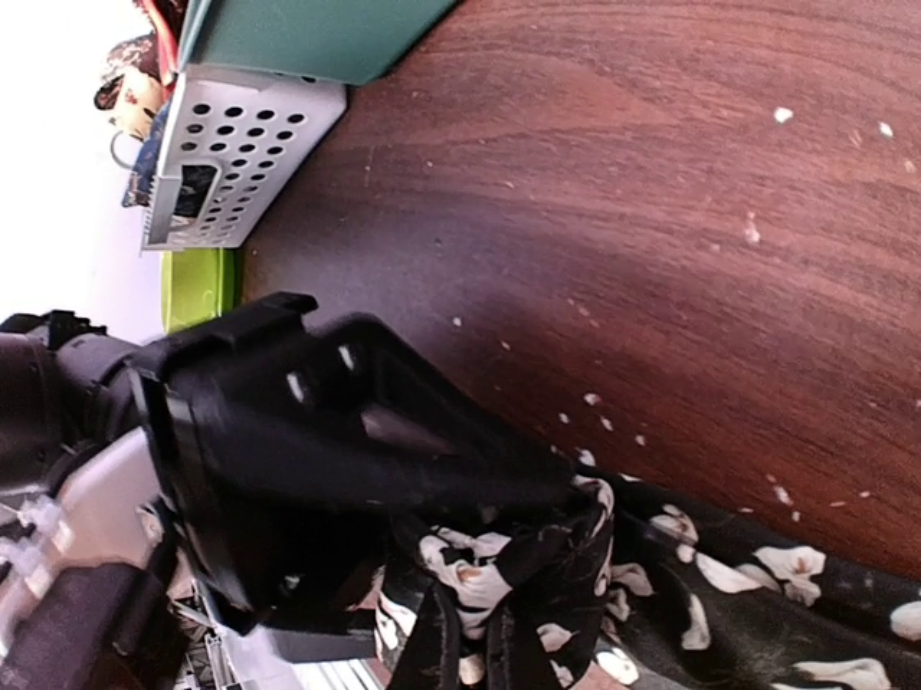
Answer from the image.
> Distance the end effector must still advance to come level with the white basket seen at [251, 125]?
16.1 cm or so.
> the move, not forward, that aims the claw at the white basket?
About 10.4 cm left and 10.1 cm up.
